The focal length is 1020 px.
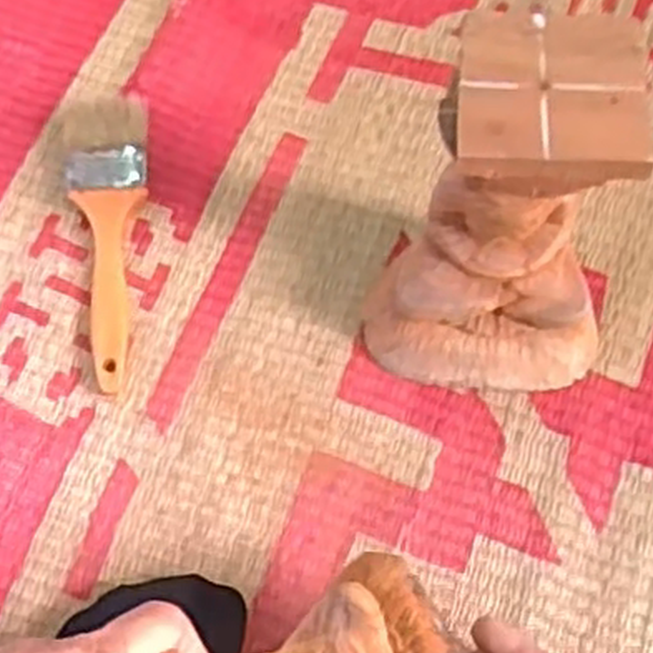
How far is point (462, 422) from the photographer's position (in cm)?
54.4

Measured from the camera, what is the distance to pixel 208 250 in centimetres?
58.8

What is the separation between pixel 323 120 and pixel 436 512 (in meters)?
0.250

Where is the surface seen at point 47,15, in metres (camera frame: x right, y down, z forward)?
(-0.175, -0.195, 0.644)

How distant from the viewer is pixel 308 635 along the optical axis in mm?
436

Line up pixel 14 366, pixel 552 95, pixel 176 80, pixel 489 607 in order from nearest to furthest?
pixel 552 95, pixel 489 607, pixel 14 366, pixel 176 80

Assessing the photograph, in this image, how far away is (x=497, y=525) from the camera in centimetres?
52.2

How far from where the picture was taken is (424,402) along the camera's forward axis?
0.549 meters

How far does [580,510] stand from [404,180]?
216 millimetres

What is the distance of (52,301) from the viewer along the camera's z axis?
56.9 cm

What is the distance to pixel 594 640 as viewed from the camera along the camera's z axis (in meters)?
0.497

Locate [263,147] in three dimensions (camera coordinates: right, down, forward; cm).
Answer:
(-3.8, -10.7, 61.5)

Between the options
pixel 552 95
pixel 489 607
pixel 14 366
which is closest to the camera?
pixel 552 95

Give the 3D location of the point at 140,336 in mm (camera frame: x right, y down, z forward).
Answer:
(-104, 6, 566)

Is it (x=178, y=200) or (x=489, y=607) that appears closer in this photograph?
(x=489, y=607)

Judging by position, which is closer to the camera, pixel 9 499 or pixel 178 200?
pixel 9 499

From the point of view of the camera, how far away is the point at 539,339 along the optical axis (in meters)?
0.534

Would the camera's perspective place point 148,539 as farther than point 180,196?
No

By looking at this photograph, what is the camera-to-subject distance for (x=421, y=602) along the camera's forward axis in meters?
0.449

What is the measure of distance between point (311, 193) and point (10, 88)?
0.199 meters

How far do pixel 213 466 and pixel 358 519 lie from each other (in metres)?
0.082

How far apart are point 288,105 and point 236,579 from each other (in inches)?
11.35

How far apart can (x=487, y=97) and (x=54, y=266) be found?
27.6 cm
